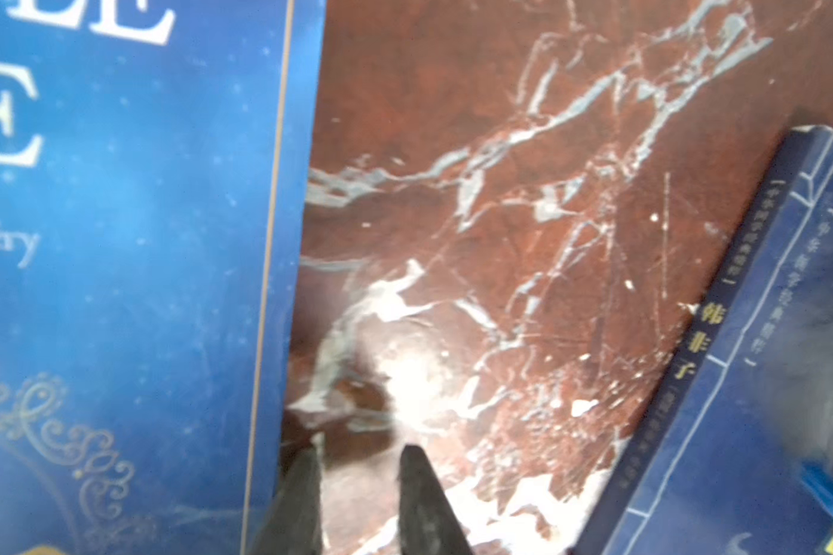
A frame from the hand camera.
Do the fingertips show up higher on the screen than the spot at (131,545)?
Yes.

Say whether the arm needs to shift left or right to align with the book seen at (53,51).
Left, that's it.

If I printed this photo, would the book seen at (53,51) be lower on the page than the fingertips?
No.

